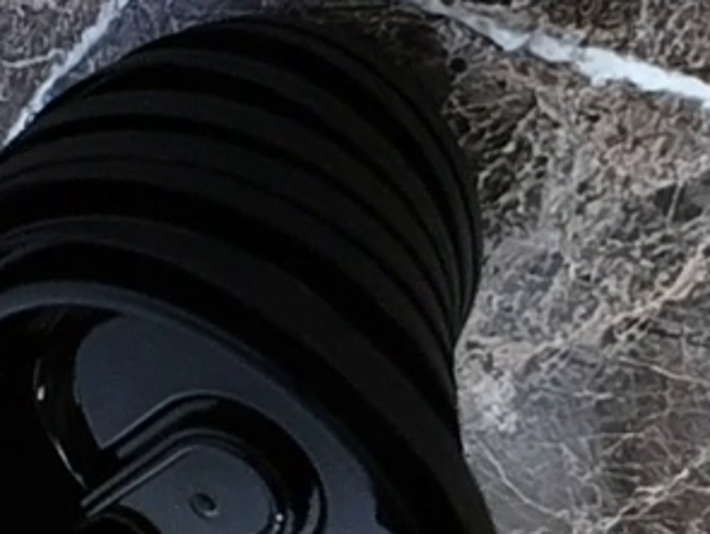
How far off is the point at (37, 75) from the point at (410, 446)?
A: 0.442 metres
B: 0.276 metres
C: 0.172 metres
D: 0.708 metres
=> C: 0.172 metres
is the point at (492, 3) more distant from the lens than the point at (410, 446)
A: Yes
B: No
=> A: Yes
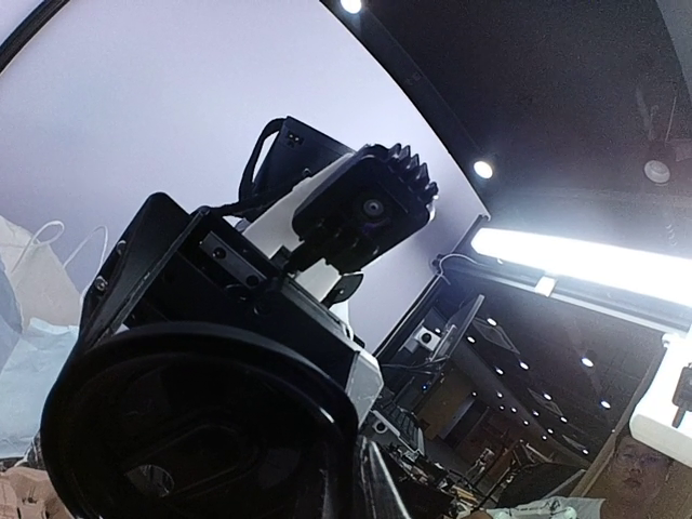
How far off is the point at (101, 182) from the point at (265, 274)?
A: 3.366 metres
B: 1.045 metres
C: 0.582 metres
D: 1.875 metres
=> C: 0.582 metres
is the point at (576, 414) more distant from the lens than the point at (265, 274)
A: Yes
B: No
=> A: Yes
